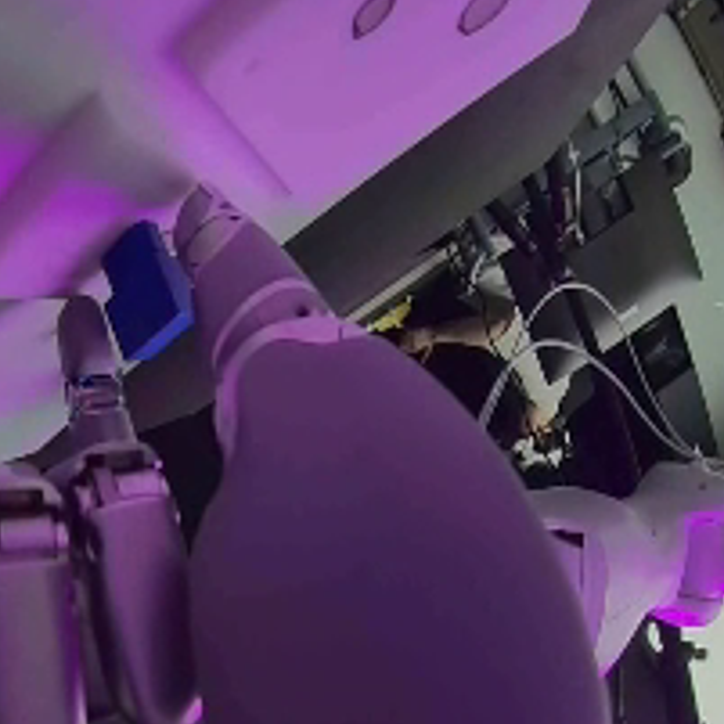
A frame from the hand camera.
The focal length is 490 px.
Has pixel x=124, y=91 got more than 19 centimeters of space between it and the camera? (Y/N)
N
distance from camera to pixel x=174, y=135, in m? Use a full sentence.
The estimated depth of pixel x=174, y=135 from the camera is 0.105 meters.
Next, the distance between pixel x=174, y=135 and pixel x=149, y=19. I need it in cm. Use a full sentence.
Between pixel x=174, y=135 and pixel x=149, y=19, the distance is 3.1 centimeters.
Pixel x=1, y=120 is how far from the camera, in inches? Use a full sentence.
In this image, the depth of pixel x=1, y=120 is roughly 2.6 inches.
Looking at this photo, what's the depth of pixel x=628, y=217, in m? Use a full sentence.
The camera sees pixel x=628, y=217 at a depth of 1.306 meters.
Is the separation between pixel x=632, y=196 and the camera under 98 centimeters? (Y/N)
N
